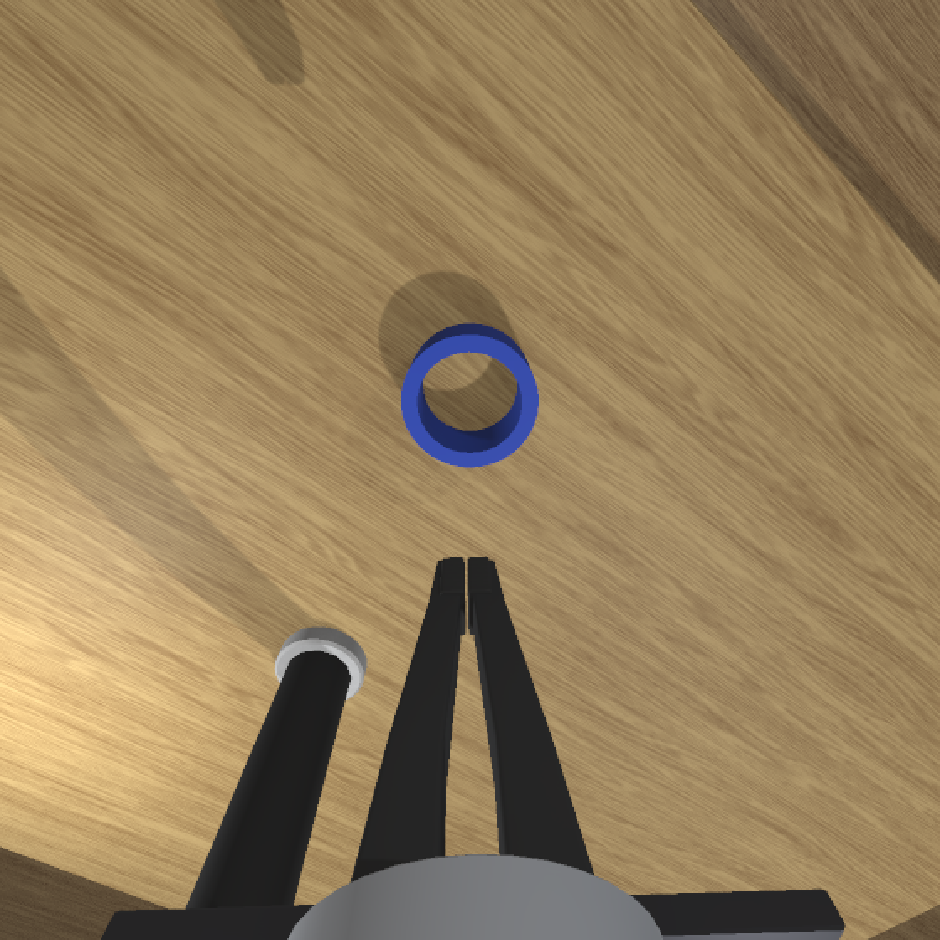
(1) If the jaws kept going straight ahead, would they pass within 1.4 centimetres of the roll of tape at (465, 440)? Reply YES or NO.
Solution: NO
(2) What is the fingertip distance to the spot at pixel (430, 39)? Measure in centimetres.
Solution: Around 33.8 centimetres, I'd say.
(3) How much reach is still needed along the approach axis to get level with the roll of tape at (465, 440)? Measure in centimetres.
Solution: The roll of tape at (465, 440) is 22.8 centimetres ahead.
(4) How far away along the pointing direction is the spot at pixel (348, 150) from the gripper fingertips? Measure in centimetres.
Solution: Estimated 24.9 centimetres.
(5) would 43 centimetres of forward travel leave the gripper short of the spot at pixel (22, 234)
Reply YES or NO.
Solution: NO
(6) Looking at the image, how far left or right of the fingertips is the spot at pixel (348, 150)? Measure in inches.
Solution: 3.0 inches to the left, approximately.
